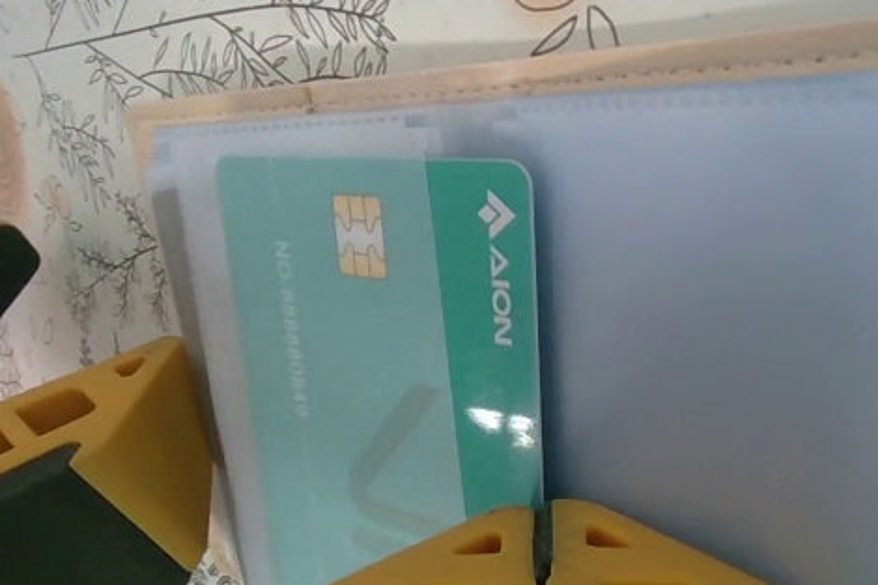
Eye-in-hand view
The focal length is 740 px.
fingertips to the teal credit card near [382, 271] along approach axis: 2.7 centimetres
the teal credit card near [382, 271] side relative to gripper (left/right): Left
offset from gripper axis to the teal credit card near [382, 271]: 2.4 centimetres left and 2.5 centimetres up
